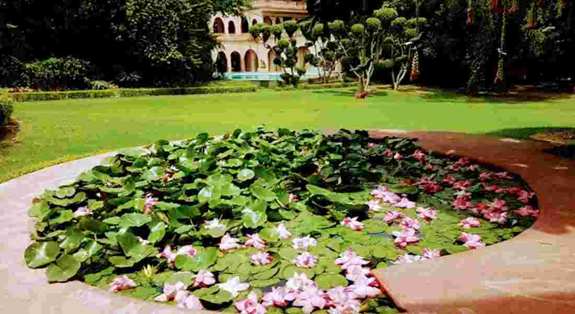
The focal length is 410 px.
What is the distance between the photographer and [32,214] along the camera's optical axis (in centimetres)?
303

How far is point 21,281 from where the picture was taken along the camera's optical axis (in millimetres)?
2125

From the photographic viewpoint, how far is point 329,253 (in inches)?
101

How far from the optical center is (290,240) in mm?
2768

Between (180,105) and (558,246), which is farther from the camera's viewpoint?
(180,105)

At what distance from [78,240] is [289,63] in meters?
20.5

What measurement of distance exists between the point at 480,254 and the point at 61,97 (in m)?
16.8

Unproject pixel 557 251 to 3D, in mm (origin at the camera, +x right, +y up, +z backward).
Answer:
(1455, -511, -2232)

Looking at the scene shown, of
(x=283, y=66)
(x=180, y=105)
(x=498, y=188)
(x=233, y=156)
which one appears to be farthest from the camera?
(x=283, y=66)

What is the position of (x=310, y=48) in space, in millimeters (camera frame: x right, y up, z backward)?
(2281, 10830, -41562)

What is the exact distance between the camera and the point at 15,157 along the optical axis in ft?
19.1

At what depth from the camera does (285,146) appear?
4.84 metres

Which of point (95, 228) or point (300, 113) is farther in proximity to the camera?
point (300, 113)

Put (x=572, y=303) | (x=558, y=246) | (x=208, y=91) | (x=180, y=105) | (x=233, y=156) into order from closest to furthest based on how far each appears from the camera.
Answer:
(x=572, y=303)
(x=558, y=246)
(x=233, y=156)
(x=180, y=105)
(x=208, y=91)

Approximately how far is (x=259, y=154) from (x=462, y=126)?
524 centimetres

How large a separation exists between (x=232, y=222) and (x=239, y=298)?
32.7 inches

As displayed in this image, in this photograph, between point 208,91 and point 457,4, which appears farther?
point 208,91

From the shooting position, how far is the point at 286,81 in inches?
859

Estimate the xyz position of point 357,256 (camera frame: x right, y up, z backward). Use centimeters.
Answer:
(41, -58, -243)

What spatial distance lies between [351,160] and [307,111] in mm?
7206

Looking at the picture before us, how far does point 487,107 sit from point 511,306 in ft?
37.7

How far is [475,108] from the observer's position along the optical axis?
11484 millimetres

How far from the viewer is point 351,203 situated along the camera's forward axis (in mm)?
3166
